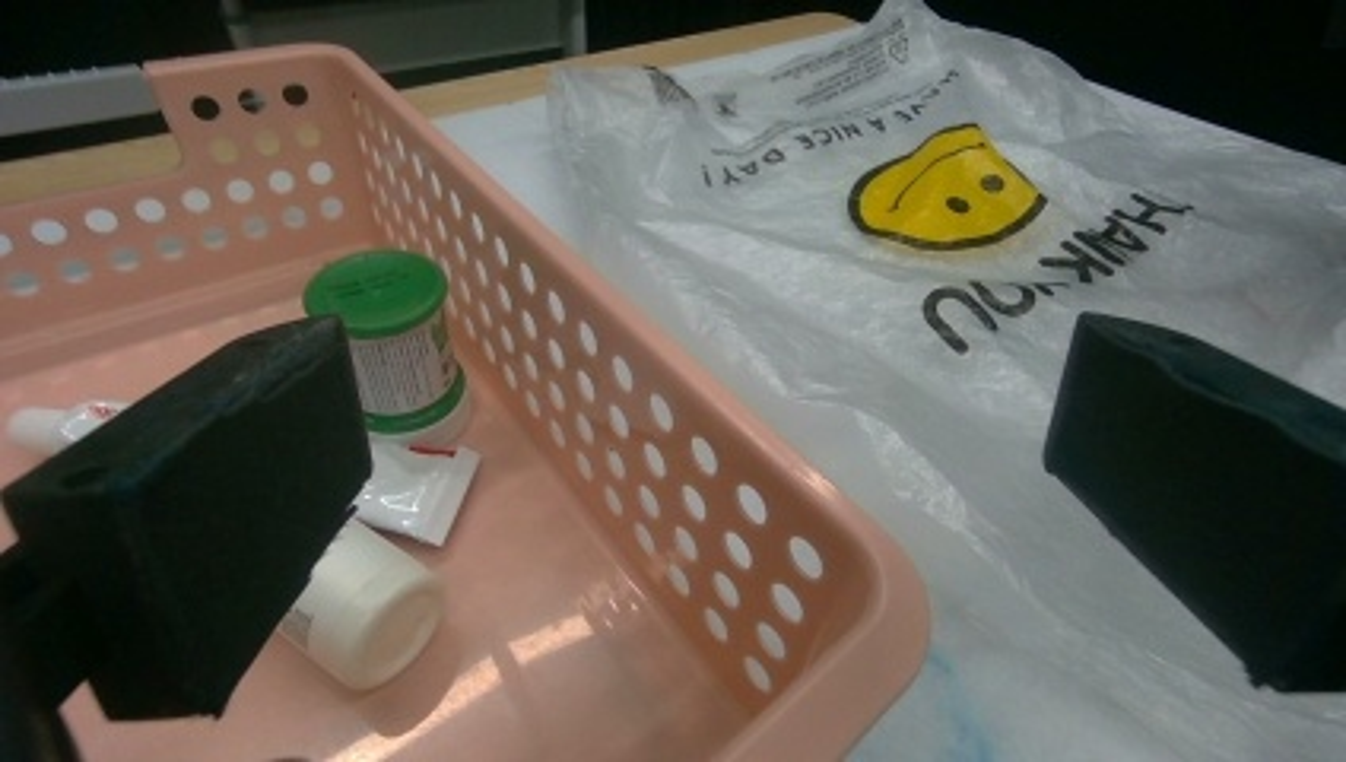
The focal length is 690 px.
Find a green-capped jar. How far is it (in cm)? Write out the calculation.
Location: (379, 287)
Edges: (354, 254), (451, 437)
Apparent span = sqrt((451 - 354)**2 + (437 - 254)**2) = 207 px
Actual span ~ 6.3 cm
Distance = focal length * actual span / apparent span = 690 * 6.3 / 207 = 21.0 cm
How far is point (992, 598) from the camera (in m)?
0.203
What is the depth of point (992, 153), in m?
0.369
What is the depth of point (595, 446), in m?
0.188
